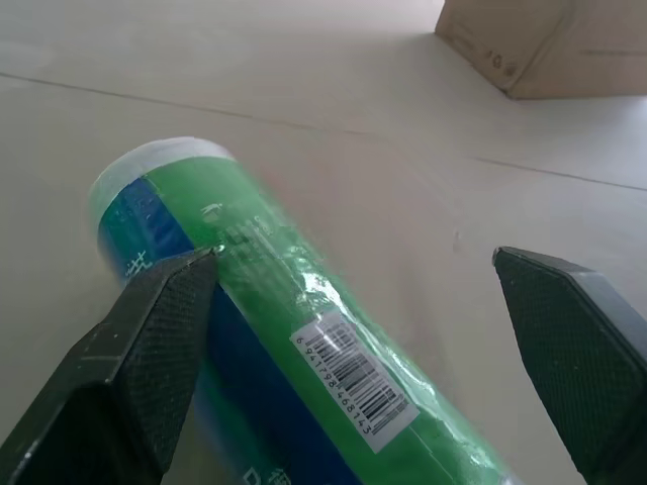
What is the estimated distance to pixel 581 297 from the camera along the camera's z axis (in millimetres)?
69

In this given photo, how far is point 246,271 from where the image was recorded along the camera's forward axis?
0.341ft

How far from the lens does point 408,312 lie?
16.2cm

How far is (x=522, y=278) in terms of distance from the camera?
8.8cm

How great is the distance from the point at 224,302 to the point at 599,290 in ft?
0.259

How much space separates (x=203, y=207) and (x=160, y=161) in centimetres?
2.5

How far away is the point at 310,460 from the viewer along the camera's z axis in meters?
0.087

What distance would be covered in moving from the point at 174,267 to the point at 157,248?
0.032m

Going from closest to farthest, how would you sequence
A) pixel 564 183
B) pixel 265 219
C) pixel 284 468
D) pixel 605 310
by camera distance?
pixel 605 310, pixel 284 468, pixel 265 219, pixel 564 183

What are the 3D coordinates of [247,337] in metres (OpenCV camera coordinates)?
(-0.018, 0.023, 0.096)

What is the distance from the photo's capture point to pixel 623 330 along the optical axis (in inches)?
2.43

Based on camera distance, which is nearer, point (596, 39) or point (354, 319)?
point (354, 319)

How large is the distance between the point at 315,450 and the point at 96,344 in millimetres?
52

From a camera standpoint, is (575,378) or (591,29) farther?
(591,29)

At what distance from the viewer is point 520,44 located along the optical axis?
0.337m

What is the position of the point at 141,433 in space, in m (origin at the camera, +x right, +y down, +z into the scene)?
(-0.028, 0.029, 0.061)

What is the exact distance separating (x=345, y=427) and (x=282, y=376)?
18 mm

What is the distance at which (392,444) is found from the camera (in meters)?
0.087

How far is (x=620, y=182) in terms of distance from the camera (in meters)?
0.296

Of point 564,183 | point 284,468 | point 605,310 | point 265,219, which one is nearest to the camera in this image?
point 605,310

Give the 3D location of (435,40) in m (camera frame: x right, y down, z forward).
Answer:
(0.120, -0.218, 0.424)

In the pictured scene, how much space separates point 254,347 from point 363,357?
2.6 centimetres
